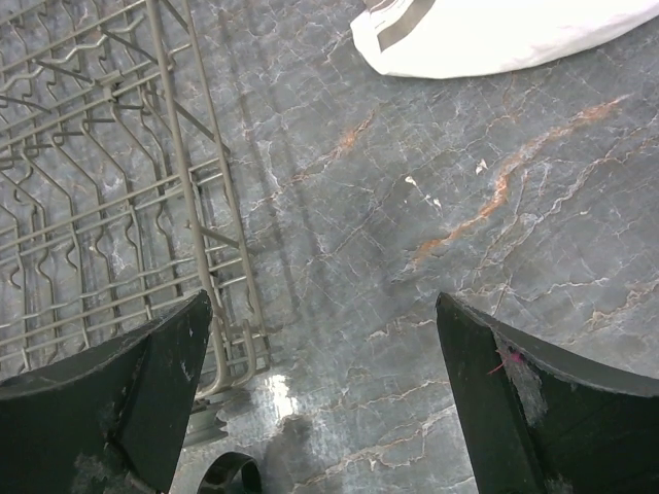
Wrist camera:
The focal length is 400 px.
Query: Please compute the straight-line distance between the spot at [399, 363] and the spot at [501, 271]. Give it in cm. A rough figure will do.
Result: 9
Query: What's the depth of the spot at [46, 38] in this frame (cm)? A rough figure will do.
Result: 40
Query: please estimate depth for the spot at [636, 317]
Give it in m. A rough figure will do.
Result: 0.23
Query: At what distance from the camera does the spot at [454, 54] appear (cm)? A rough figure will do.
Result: 26
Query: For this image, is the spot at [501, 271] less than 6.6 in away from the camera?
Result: no
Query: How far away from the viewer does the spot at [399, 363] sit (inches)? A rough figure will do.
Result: 10
